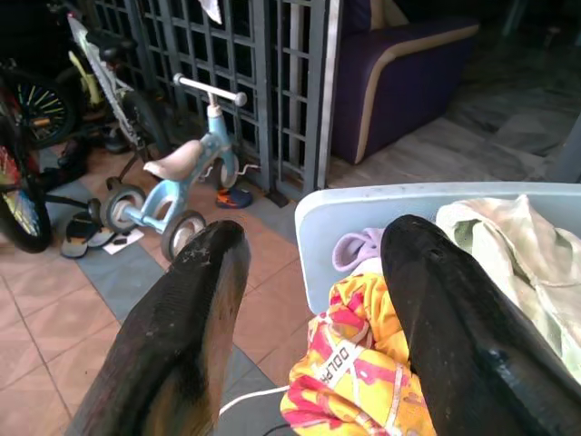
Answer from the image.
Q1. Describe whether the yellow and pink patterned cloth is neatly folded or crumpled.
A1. The yellow and pink cloth is crumpled.

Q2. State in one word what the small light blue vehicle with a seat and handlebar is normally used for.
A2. Riding

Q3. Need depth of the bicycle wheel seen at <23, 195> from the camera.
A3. 1124 mm

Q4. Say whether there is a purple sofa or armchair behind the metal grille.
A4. Yes, there is.

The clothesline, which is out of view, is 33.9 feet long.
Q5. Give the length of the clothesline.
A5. 33.9 feet

